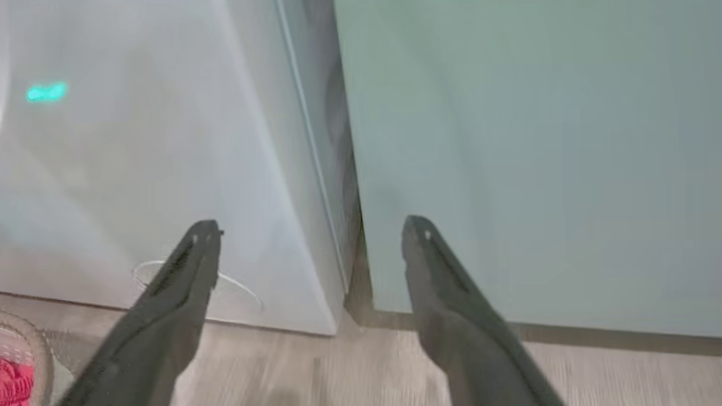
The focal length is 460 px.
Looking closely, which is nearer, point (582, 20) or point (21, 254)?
point (582, 20)

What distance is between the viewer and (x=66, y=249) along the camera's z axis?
1.113 ft

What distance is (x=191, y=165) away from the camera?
22.8cm

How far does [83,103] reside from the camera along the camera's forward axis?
0.646ft

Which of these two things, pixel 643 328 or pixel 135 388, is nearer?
pixel 135 388

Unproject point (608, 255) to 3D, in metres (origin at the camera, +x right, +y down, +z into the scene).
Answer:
(0.132, 0.028, 0.262)

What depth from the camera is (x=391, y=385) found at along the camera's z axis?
1.345 feet

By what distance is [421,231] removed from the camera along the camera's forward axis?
10.1 centimetres

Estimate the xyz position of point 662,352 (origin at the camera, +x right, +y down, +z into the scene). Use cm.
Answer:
(25.1, 12.4, 41.5)

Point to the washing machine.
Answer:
(86, 10)

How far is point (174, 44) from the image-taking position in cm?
16.4

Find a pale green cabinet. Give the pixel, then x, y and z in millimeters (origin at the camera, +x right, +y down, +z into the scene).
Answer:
(595, 56), at (81, -51, 161)

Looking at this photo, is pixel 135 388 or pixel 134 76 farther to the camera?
pixel 134 76

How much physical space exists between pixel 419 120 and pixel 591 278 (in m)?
0.162

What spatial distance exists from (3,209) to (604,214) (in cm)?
38.1

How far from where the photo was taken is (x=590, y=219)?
9.33 inches

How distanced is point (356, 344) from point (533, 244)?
22.5 cm

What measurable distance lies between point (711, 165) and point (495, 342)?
0.176 meters

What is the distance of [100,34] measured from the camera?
163 millimetres
